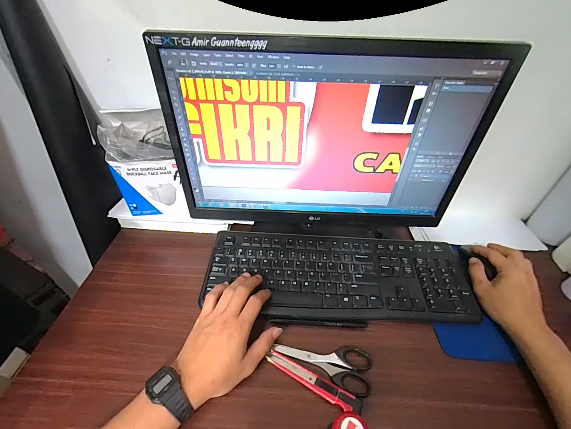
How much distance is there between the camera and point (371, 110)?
1.095ft

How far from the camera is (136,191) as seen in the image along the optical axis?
457mm

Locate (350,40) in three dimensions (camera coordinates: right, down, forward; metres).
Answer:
(0.073, -0.194, 0.287)

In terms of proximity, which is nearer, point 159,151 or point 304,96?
point 304,96

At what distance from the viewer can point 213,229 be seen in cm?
55.3

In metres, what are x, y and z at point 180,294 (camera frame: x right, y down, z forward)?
(-0.188, 0.144, 0.459)

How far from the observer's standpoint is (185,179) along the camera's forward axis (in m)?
0.409

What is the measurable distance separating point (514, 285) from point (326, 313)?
11.22 inches

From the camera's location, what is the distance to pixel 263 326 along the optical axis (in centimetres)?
38.4

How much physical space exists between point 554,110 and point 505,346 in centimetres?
43.2

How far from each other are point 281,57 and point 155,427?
42.8cm

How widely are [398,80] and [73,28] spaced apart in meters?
0.471

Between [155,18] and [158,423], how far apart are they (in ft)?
1.707

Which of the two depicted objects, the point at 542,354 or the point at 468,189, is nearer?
the point at 542,354

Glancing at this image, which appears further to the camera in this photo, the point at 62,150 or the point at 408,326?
the point at 62,150

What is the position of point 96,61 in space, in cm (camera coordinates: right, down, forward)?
(-30.2, -24.3, 40.8)

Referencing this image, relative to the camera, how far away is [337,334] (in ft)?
1.247

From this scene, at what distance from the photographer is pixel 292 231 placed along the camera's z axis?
547 millimetres

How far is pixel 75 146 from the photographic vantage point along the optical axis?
44.7 cm

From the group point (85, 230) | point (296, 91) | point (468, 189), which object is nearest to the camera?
point (296, 91)

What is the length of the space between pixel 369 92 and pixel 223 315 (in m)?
0.344

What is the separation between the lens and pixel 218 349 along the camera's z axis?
31.7 cm

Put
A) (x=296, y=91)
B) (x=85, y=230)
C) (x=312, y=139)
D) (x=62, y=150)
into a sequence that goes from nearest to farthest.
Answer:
(x=296, y=91) → (x=312, y=139) → (x=62, y=150) → (x=85, y=230)
